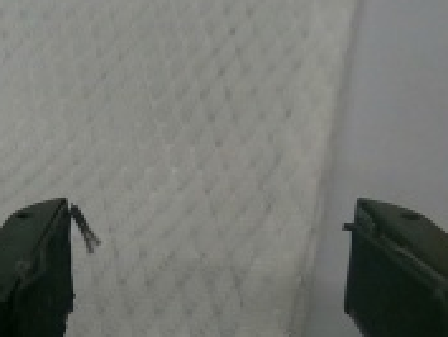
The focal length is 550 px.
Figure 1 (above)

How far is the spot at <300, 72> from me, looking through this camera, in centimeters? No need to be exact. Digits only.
16

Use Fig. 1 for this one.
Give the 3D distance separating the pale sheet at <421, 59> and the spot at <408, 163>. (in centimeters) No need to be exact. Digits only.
3

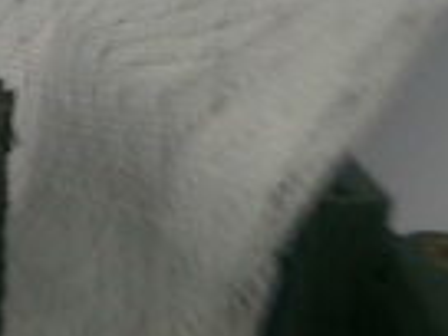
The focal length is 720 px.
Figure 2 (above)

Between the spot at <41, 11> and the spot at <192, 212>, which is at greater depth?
spot at <41, 11>

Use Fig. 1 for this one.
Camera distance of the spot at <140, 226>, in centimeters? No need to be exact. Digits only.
14

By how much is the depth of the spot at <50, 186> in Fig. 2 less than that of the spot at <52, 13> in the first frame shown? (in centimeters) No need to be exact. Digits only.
4

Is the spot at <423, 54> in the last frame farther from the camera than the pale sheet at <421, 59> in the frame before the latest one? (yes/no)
no

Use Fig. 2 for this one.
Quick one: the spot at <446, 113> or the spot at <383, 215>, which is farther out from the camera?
spot at <446, 113>

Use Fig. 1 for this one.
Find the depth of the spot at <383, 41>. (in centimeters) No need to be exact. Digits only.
17

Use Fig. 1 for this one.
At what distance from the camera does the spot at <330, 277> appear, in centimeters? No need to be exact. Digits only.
14

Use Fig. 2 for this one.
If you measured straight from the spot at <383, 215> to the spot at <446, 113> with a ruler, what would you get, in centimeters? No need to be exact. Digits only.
4

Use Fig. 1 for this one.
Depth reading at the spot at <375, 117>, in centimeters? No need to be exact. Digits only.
16

